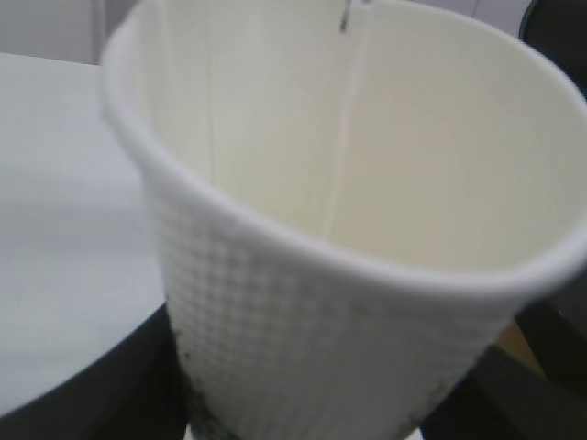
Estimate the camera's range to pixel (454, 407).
74 millimetres

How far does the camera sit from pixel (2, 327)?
211 millimetres

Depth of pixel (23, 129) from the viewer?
349 millimetres

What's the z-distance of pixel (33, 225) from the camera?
271 millimetres

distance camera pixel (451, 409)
75 millimetres

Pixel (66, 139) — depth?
353 millimetres

